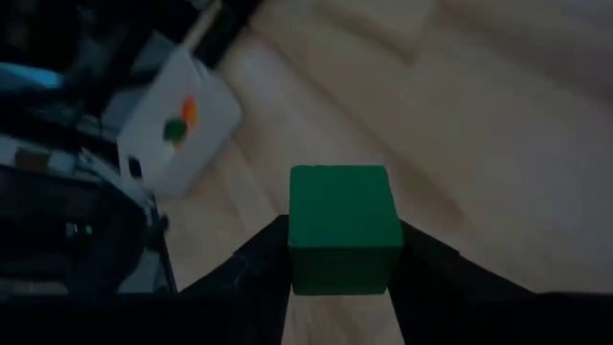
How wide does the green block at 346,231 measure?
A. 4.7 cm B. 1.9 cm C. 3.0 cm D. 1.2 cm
C
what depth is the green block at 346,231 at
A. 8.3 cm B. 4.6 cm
A
